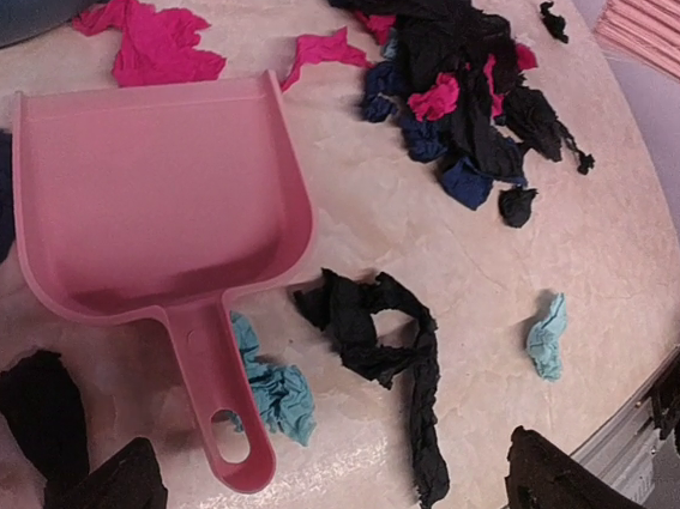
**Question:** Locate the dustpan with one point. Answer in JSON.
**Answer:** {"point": [150, 181]}

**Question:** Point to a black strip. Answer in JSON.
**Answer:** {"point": [383, 349]}

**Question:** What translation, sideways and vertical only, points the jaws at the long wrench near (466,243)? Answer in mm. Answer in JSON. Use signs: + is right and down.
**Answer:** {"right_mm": null, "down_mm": null}

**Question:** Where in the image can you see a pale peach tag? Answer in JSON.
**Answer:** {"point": null}

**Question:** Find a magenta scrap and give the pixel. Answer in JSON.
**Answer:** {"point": [150, 37]}

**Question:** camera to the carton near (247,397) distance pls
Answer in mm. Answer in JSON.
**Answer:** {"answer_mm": null}

